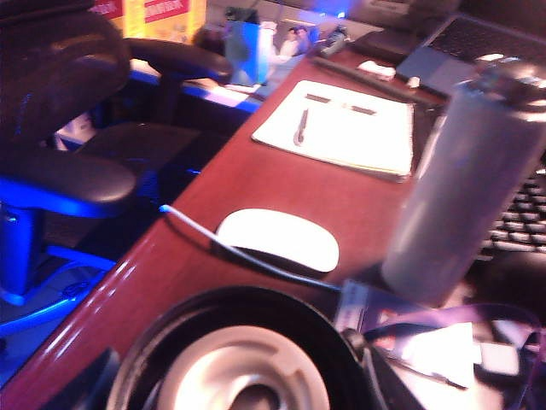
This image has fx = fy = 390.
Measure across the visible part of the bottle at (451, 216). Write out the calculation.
Real size ≈ 20.0 cm
Endpoints: (411, 300), (526, 63)
Size in the image = √((526 - 411)² + (300 - 63)²) = 263 px
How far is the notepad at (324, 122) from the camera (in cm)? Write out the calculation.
Real size ≈ 22.2 cm
Endpoints: (274, 110), (411, 143)
Size in the image = √((411 - 274)² + (143 - 110)²) = 141 px
Depth = focal length · real size / size in the image = 390 · 22.2 / 141 = 61.4 cm
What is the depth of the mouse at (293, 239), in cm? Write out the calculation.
Real size ≈ 11.7 cm
Endpoints: (223, 219), (339, 253)
Size in the image = √((339 - 223)² + (253 - 219)²) = 121 px
Depth = focal length · real size / size in the image = 390 · 11.7 / 121 = 37.7 cm
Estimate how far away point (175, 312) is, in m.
0.103
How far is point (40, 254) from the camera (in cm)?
65.4
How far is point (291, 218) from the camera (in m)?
0.393
